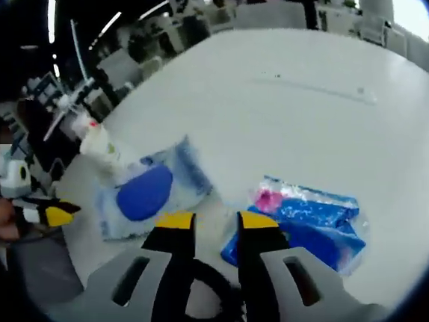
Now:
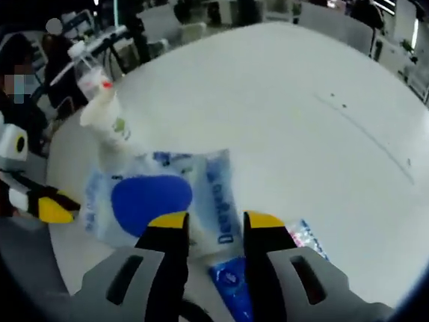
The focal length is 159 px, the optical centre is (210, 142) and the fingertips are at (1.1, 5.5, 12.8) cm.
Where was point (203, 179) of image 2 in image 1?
[177, 161]
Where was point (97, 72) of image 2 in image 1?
[84, 116]
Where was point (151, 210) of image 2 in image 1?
[148, 198]
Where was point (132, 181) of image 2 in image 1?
[129, 185]
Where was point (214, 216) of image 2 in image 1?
[190, 181]
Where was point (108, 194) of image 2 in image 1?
[114, 201]
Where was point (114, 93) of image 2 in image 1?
[101, 126]
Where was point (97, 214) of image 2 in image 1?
[108, 219]
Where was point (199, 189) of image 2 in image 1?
[176, 168]
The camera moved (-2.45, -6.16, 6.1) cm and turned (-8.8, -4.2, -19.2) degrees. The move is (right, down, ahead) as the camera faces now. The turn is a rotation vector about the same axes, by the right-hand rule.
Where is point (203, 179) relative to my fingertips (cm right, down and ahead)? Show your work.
Match in image 1: (177, 161)
Lens distortion: small
With the camera's turn undone = (177, 161) rotated by (8.8, 4.2, 19.2) degrees = (189, 127)
Disparity in y = 127 - 179 = -52 px
Pixels from centre = 127 - 142 = -15 px
Depth = (focal length * move down - pixels from centre * move ahead) / disparity = (159 * (-6.16) - (-15) * 6.1) / (-52) = (-979.44 - (-91.5)) / (-52) = -887.94 / (-52) = 17.1 cm
Right of the camera = (x - centre x) * depth / focal length = (203 - 210) * 17.1 / 159 = -0.8 cm
Down from the camera = (y - centre y) * depth / focal length = (179 - 142) * 17.1 / 159 = 4.0 cm
Offset = (right, down, depth) - fingertips = (-0.8, 4.0, 17.1) - (1.1, 5.5, 12.8) = (-1.9, -1.5, 4.3) cm
If I closed now, would that point be between the fingertips? no
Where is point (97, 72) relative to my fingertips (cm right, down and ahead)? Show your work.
Match in image 1: (84, 116)
Lens distortion: too large to triangulate
Depth: about 19.4 cm
Right of the camera: about -18.7 cm
Down from the camera: about -11.4 cm
Offset = (right, down, depth) - fingertips = (-18.7, -11.4, 19.4) - (1.1, 5.5, 12.8) = (-19.8, -16.9, 6.6) cm
If I closed now, would that point be between the fingertips? no
